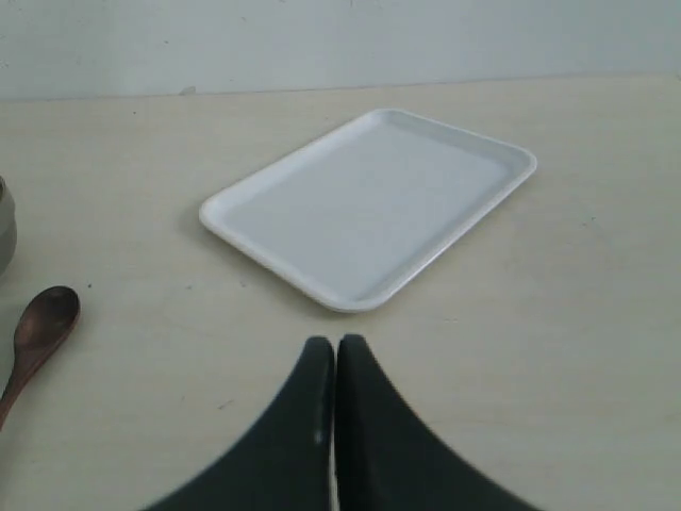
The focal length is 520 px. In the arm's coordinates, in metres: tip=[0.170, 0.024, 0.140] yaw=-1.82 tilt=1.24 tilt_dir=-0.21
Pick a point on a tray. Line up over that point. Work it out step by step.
Tray: pixel (353, 212)
Spot straight below the gripper: below the image
Error right in the image ≈ 0.000 m
Error up in the image ≈ 0.276 m
Image right, in the arm's axes = (cos(yaw), sin(yaw)) = (cos(-1.82), sin(-1.82)) = (-0.247, -0.969)
Image up, in the arm's axes = (-sin(yaw), cos(yaw)) = (0.969, -0.247)
Move = error right × image right + error up × image up = 0.000 × (-0.247, -0.969) + 0.276 × (0.969, -0.247) = (0.267, -0.068) m
Target = tip + move = (0.170, 0.024) + (0.267, -0.068) = (0.437, -0.044) m
Length of the move = √(0.267² + (-0.068)²) = 0.276 m
Lined up before the move (within 0.02 m)? 0.276 ≥ 0.02, so no
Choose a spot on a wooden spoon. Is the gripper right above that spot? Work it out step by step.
Wooden spoon: pixel (48, 319)
Spot straight below the gripper: below the image
Error right in the image ≈ -0.202 m
Error up in the image ≈ 0.159 m
Image right, in the arm's axes = (cos(yaw), sin(yaw)) = (cos(-1.82), sin(-1.82)) = (-0.247, -0.969)
Image up, in the arm's axes = (-sin(yaw), cos(yaw)) = (0.969, -0.247)
Move = error right × image right + error up × image up = -0.202 × (-0.247, -0.969) + 0.159 × (0.969, -0.247) = (0.204, 0.156) m
Target = tip + move = (0.170, 0.024) + (0.204, 0.156) = (0.374, 0.180) m
Length of the move = √(0.204² + 0.156²) = 0.257 m
Lined up (within 0.02 m)? 0.257 ≥ 0.02, so no
